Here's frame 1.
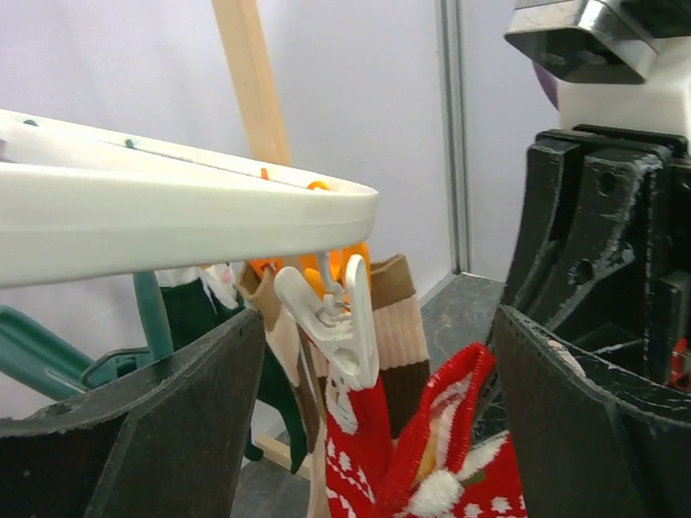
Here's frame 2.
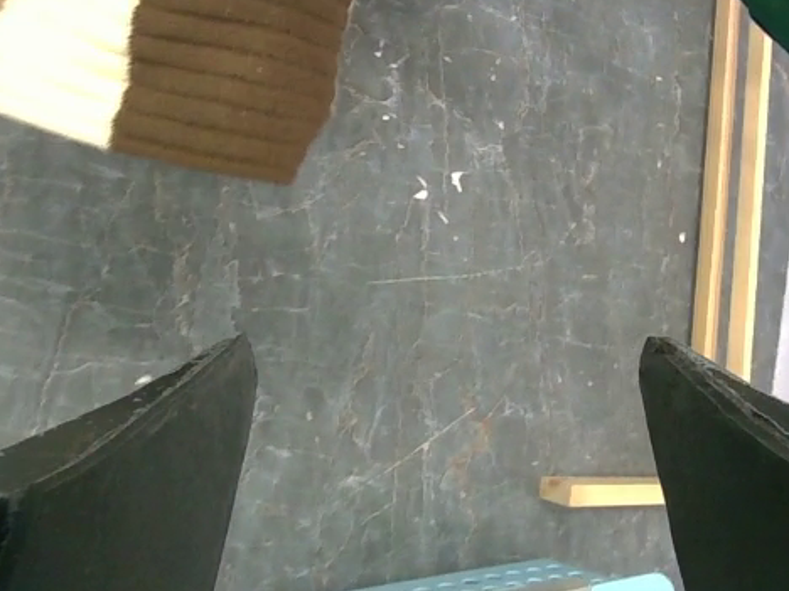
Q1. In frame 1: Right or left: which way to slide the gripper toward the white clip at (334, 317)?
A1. left

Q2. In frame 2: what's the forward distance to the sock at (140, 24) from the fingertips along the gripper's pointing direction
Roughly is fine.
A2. approximately 3 in

